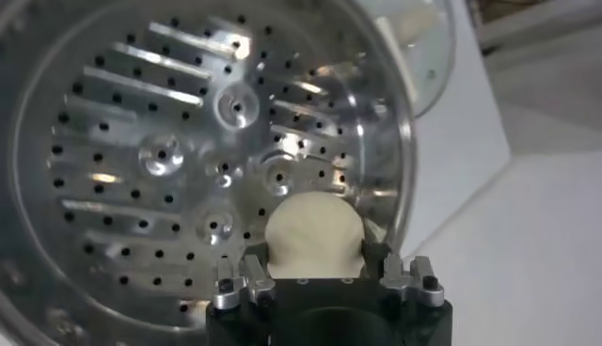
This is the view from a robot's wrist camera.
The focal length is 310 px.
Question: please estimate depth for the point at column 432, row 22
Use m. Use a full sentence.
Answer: The camera sees the point at column 432, row 22 at a depth of 0.450 metres.

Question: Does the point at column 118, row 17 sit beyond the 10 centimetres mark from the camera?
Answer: yes

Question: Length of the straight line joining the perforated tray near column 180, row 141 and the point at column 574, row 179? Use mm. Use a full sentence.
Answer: The point at column 574, row 179 lies at a distance from the perforated tray near column 180, row 141 of about 643 millimetres.

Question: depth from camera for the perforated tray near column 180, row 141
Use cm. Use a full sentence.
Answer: The perforated tray near column 180, row 141 sits 24.9 centimetres from the camera.

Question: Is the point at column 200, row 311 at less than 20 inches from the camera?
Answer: yes

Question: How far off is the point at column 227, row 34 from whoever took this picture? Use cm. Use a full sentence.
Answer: The distance from the camera to the point at column 227, row 34 is 25.8 centimetres.

